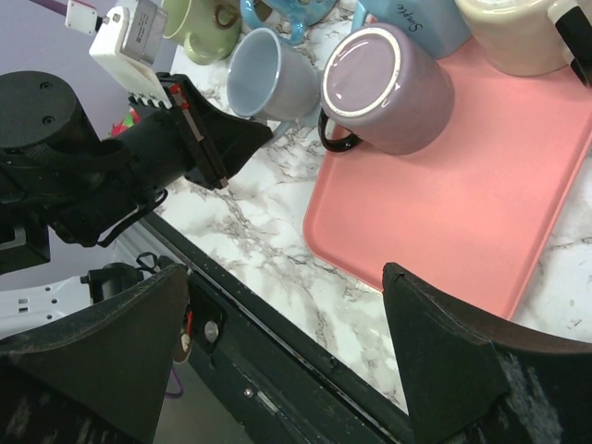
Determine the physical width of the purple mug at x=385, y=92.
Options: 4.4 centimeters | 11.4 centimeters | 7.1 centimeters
11.4 centimeters
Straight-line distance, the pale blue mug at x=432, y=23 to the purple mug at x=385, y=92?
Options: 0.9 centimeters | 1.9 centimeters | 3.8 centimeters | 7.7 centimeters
7.7 centimeters
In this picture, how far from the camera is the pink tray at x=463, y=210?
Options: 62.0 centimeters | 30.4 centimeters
30.4 centimeters
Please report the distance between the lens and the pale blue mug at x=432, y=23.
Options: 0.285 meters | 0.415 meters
0.285 meters
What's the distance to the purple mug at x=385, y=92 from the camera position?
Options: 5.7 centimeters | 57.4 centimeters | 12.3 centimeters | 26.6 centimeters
26.6 centimeters
